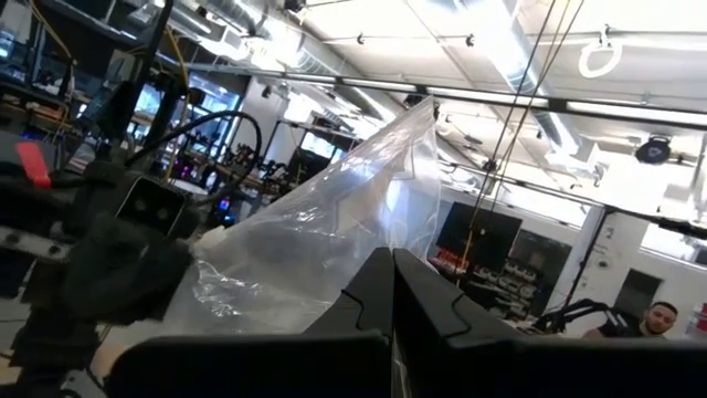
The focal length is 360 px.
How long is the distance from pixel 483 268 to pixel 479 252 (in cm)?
11.7

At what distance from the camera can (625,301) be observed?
365.2 cm

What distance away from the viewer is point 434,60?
390.8cm

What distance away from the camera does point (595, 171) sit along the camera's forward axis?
405.0cm

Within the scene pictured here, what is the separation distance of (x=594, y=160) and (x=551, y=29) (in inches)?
76.31

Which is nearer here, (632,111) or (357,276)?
(357,276)

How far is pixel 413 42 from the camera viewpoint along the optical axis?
3790 mm

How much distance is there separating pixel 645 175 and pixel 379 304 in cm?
490.9

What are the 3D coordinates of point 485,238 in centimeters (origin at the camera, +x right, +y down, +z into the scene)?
(97.5, 28.2, 269.3)

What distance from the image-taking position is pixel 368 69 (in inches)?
187.90

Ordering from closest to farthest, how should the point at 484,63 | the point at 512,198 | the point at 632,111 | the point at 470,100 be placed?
the point at 632,111, the point at 470,100, the point at 484,63, the point at 512,198

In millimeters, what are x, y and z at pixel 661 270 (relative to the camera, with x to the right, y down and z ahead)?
(3128, 713, 3627)

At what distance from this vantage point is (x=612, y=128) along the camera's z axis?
140.77 inches

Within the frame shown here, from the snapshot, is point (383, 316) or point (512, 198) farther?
point (512, 198)

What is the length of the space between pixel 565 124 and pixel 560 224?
3.971 ft

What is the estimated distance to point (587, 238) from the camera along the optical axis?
3.939 meters

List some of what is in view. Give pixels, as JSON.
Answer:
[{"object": "film", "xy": [330, 239]}]

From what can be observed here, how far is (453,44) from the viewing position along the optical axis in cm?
350.6
